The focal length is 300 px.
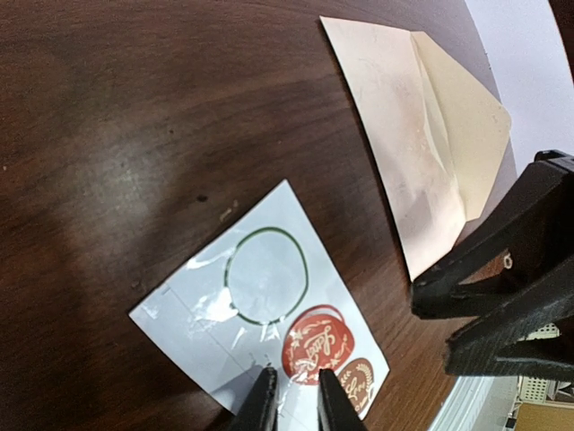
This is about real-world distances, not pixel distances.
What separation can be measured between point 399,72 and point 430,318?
14.6cm

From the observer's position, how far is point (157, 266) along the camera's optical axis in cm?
7.5

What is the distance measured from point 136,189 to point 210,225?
24 mm

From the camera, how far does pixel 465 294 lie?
10.0 cm

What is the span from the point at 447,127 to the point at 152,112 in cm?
21.2

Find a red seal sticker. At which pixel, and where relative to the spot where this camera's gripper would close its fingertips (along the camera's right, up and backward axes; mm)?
(309, 347), offset (5, 7, -14)

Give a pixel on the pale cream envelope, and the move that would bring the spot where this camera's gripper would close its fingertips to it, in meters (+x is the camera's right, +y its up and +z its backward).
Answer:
(422,153), offset (0.080, 0.097, -0.082)

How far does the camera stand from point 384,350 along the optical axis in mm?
142

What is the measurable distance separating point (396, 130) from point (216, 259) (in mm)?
123

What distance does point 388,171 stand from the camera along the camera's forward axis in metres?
0.15

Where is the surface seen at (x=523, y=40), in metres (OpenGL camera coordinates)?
(0.452, 0.363, -0.402)

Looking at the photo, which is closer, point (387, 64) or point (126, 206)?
point (126, 206)

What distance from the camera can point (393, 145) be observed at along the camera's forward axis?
15.3cm

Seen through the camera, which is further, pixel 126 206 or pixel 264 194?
pixel 264 194

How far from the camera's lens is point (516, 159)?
52.6 centimetres

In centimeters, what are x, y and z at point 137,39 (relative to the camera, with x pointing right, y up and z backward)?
(-4.7, 5.6, -7.1)

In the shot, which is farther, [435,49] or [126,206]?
[435,49]

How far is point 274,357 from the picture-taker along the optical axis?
9.7cm

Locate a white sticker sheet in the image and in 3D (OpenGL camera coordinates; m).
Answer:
[215, 315], at (-0.023, -0.027, -0.085)

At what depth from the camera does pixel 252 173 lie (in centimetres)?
9.7
